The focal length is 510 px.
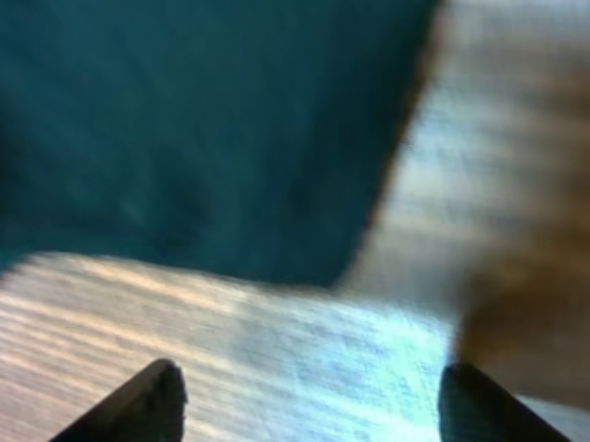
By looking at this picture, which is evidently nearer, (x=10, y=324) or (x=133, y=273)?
(x=133, y=273)

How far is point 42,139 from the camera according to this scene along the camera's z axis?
0.412 ft

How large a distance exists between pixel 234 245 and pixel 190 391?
0.045 m

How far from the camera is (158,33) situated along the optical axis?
0.350ft

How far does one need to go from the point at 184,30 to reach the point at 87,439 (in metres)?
0.078

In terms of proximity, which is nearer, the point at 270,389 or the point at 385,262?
the point at 385,262

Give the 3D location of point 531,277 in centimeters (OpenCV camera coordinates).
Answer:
(4.4, 1.1, 9.3)

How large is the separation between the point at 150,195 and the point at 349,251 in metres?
0.049

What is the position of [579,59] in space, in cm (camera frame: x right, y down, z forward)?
(4.7, -2.7, 8.1)

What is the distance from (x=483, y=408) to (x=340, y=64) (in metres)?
0.064

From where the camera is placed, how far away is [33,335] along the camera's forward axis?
0.150 meters

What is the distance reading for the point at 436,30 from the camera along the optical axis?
0.088m

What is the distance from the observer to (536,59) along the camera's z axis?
8.3 centimetres

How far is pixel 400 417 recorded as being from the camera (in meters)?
0.112

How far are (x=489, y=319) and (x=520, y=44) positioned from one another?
0.170 ft

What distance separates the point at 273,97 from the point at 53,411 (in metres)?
0.120

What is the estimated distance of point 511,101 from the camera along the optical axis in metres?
0.086

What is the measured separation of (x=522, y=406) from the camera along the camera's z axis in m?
0.072

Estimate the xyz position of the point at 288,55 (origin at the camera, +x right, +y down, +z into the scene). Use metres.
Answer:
(-0.001, -0.033, 0.098)

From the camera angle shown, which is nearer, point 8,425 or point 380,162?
point 380,162

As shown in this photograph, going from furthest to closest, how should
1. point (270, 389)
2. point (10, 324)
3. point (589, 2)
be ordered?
point (10, 324)
point (270, 389)
point (589, 2)

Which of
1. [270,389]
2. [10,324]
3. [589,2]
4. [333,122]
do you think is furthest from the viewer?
[10,324]

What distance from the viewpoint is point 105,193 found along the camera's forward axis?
0.408ft
